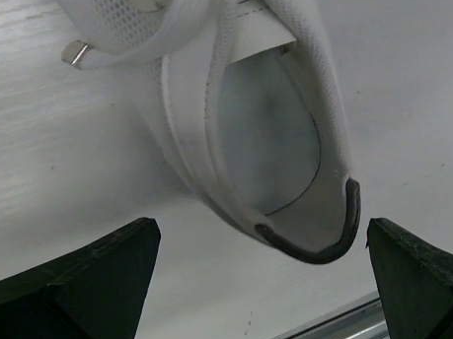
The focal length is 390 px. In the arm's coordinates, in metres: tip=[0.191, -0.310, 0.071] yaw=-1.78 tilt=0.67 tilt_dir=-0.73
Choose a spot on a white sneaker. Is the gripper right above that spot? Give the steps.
White sneaker: at (233, 53)
Spot straight below the gripper: (261, 224)
Error right in the image ≈ -0.012 m
Error up in the image ≈ 0.063 m
Image right, in the arm's axes = (cos(yaw), sin(yaw)) = (cos(-1.78), sin(-1.78)) = (-0.208, -0.978)
Image up, in the arm's axes = (-sin(yaw), cos(yaw)) = (0.978, -0.208)
Move = error right × image right + error up × image up = -0.012 × (-0.208, -0.978) + 0.063 × (0.978, -0.208) = (0.064, -0.001) m
Goal = tip + move = (0.191, -0.310) + (0.064, -0.001) = (0.255, -0.311) m
Distance to move = √(0.064² + (-0.001)²) = 0.064 m
Lined up (within 0.02 m)? 0.064 ≥ 0.02, so no
